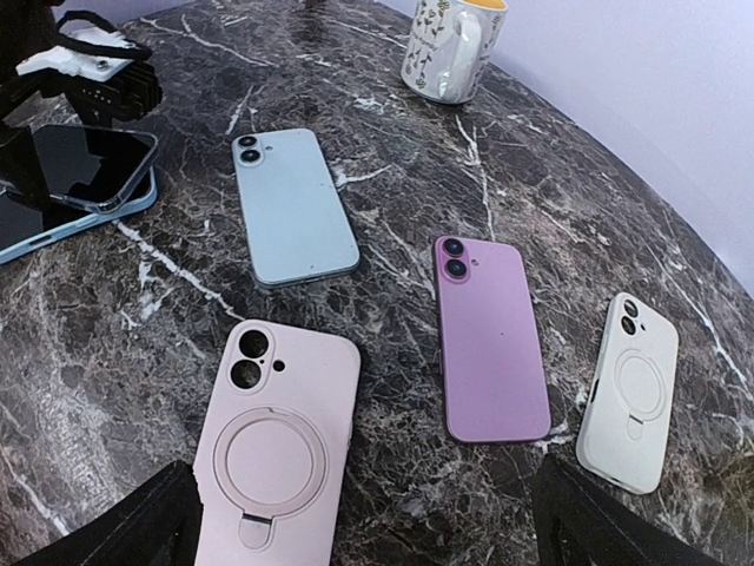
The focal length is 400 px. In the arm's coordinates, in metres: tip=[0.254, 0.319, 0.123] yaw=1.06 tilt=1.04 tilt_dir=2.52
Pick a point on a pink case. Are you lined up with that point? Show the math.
Pink case: pixel (276, 436)
Going straight down, the gripper lands at: (329, 503)
Gap right in the image ~ -0.028 m
Gap up in the image ~ 0.033 m
Image right, in the arm's axes = (cos(yaw), sin(yaw)) = (cos(1.06), sin(1.06)) = (0.489, 0.872)
Image up, in the arm's axes = (-sin(yaw), cos(yaw)) = (-0.872, 0.489)
Move = gap right * image right + gap up * image up = -0.028 * (0.489, 0.872) + 0.033 * (-0.872, 0.489) = (-0.042, -0.008) m
Goal = tip + move = (0.254, 0.319) + (-0.042, -0.008) = (0.212, 0.311) m
Distance to move = sqrt((-0.042)**2 + (-0.008)**2) = 0.043 m
Lined up (within 0.02 m)? 0.043 >= 0.02, so no
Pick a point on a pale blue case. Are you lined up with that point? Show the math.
Pale blue case: pixel (132, 206)
Going straight down, the gripper lands at: (329, 503)
Gap right in the image ~ -0.152 m
Gap up in the image ~ 0.179 m
Image right, in the arm's axes = (cos(yaw), sin(yaw)) = (cos(1.06), sin(1.06)) = (0.489, 0.872)
Image up, in the arm's axes = (-sin(yaw), cos(yaw)) = (-0.872, 0.489)
Move = gap right * image right + gap up * image up = -0.152 * (0.489, 0.872) + 0.179 * (-0.872, 0.489) = (-0.230, -0.045) m
Goal = tip + move = (0.254, 0.319) + (-0.230, -0.045) = (0.024, 0.274) m
Distance to move = sqrt((-0.230)**2 + (-0.045)**2) = 0.234 m
Lined up (within 0.02 m)? 0.234 >= 0.02, so no
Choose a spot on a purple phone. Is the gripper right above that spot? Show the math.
Purple phone: pixel (496, 388)
Going straight down, the gripper lands at: (329, 503)
Gap right in the image ~ 0.099 m
Gap up in the image ~ 0.066 m
Image right, in the arm's axes = (cos(yaw), sin(yaw)) = (cos(1.06), sin(1.06)) = (0.489, 0.872)
Image up, in the arm's axes = (-sin(yaw), cos(yaw)) = (-0.872, 0.489)
Move = gap right * image right + gap up * image up = 0.099 * (0.489, 0.872) + 0.066 * (-0.872, 0.489) = (-0.009, 0.119) m
Goal = tip + move = (0.254, 0.319) + (-0.009, 0.119) = (0.245, 0.438) m
Distance to move = sqrt((-0.009)**2 + 0.119**2) = 0.119 m
Lined up (within 0.02 m)? 0.119 >= 0.02, so no
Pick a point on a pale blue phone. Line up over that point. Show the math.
Pale blue phone: pixel (27, 229)
Going straight down, the gripper lands at: (329, 503)
Gap right in the image ~ -0.237 m
Gap up in the image ~ 0.150 m
Image right, in the arm's axes = (cos(yaw), sin(yaw)) = (cos(1.06), sin(1.06)) = (0.489, 0.872)
Image up, in the arm's axes = (-sin(yaw), cos(yaw)) = (-0.872, 0.489)
Move = gap right * image right + gap up * image up = -0.237 * (0.489, 0.872) + 0.150 * (-0.872, 0.489) = (-0.247, -0.133) m
Goal = tip + move = (0.254, 0.319) + (-0.247, -0.133) = (0.007, 0.186) m
Distance to move = sqrt((-0.247)**2 + (-0.133)**2) = 0.281 m
Already lined up (within 0.02 m)? 0.281 >= 0.02, so no
